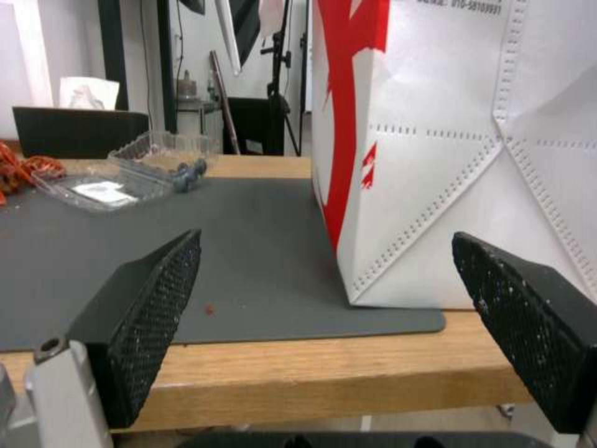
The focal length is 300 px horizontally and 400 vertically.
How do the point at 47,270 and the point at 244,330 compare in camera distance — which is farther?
the point at 47,270

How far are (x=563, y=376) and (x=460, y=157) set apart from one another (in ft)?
0.430

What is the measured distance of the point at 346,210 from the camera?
0.216 metres

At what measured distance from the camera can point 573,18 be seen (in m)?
0.170

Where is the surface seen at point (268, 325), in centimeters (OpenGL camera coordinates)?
(-1.9, -4.7, -19.1)

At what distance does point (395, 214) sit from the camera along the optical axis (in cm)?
19.0

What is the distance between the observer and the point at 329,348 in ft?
0.576

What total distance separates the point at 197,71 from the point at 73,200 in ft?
8.242

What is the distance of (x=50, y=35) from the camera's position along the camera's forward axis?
0.692m

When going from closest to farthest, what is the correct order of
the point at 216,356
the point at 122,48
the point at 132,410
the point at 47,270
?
the point at 132,410 → the point at 216,356 → the point at 47,270 → the point at 122,48

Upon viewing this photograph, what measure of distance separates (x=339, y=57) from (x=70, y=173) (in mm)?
491

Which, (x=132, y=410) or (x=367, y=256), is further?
(x=367, y=256)

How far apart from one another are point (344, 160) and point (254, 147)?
8.653 feet

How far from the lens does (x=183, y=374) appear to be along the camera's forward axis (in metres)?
0.155

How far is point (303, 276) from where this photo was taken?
9.82 inches

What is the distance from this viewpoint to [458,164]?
18.5 centimetres

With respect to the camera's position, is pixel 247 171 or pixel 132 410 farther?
pixel 247 171

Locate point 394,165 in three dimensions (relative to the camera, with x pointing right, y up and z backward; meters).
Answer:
(0.058, 0.027, -0.183)

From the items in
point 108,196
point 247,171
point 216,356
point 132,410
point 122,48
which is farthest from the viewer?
point 122,48

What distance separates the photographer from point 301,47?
2.498 m

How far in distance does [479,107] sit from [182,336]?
203 millimetres

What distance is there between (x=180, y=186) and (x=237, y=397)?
0.349m

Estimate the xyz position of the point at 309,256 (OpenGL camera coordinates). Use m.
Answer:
(0.010, -0.022, -0.283)
